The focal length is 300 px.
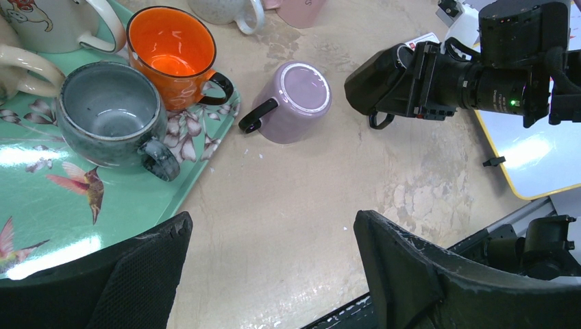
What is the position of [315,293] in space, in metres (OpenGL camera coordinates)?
(0.028, -0.169, -0.393)

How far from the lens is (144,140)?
277mm

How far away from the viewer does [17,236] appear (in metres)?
0.28

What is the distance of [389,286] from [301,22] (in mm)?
489

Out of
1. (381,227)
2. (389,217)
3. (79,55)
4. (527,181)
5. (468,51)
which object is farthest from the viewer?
(527,181)

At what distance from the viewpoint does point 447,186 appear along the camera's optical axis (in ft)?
1.86

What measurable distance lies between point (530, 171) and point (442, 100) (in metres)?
0.36

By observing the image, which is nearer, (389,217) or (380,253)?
(380,253)

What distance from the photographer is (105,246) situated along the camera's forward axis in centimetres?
30.3

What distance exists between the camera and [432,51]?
36.7 cm

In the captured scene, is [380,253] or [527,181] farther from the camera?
[527,181]

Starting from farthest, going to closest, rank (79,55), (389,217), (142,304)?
(389,217) > (79,55) > (142,304)

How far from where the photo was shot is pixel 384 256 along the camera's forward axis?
4.70 inches

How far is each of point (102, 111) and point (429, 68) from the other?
0.40m

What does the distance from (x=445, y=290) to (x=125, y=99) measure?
1.144 ft

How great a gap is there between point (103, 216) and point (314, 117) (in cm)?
26.2

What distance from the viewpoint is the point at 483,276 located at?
69mm

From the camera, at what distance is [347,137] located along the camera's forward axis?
0.49 meters

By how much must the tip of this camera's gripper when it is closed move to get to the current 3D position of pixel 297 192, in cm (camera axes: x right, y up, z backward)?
(1.2, -1.2, -27.5)

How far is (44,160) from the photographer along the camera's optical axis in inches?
11.83

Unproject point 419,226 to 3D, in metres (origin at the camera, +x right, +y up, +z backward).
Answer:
(0.216, -0.102, -0.507)

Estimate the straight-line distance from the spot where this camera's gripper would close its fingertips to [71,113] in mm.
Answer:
237

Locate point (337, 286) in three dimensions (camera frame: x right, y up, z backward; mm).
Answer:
(59, -167, -410)

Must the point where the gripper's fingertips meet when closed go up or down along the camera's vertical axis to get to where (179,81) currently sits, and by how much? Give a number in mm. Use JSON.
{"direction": "up", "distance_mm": 114}

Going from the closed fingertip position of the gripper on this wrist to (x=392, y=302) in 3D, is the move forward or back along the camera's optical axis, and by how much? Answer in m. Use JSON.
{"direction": "back", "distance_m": 0.037}

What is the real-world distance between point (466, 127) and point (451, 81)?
34.6cm
